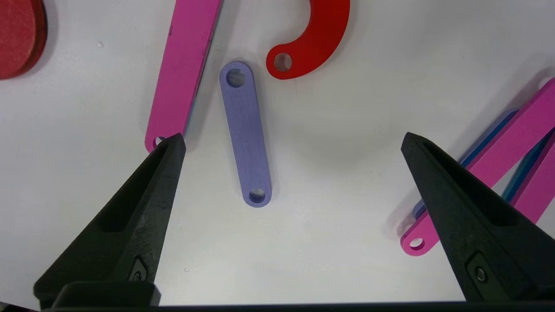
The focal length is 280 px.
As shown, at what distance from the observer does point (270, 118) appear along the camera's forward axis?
0.538ft

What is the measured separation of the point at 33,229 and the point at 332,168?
0.208 meters

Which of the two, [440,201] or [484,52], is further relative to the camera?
[484,52]

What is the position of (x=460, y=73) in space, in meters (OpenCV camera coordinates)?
(0.103, -0.045, 0.154)

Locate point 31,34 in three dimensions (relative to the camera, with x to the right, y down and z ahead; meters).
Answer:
(-0.124, -0.061, 0.142)

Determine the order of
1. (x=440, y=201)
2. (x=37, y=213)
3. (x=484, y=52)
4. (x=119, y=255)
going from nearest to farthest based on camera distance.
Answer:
1. (x=119, y=255)
2. (x=440, y=201)
3. (x=484, y=52)
4. (x=37, y=213)

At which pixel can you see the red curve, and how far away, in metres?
(318, 39), 0.143 metres

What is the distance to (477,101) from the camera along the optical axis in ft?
0.522

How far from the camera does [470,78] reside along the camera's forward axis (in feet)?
0.508

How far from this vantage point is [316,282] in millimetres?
205

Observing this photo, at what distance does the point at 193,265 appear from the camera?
201mm

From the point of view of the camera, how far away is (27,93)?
160 mm

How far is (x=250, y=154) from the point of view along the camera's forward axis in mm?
166

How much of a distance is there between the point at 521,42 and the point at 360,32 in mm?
87

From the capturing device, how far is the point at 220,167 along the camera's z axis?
0.573ft

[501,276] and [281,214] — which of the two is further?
[281,214]

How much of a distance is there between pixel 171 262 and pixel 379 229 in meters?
0.148

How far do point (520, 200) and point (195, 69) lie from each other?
20.6 cm

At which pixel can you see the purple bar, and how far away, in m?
[246, 134], 0.162 m
